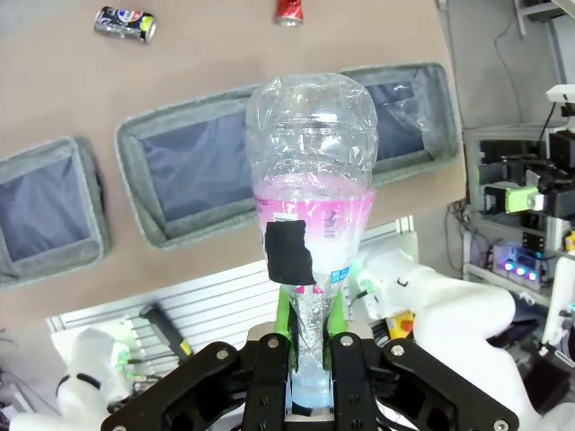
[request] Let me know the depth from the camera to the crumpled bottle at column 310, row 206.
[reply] The distance from the camera to the crumpled bottle at column 310, row 206 is 10.7 cm.
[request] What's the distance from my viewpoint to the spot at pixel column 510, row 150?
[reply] The depth of the spot at pixel column 510, row 150 is 162.8 cm.
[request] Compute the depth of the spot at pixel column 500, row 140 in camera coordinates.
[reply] The spot at pixel column 500, row 140 lies at roughly 157.4 cm from the camera.
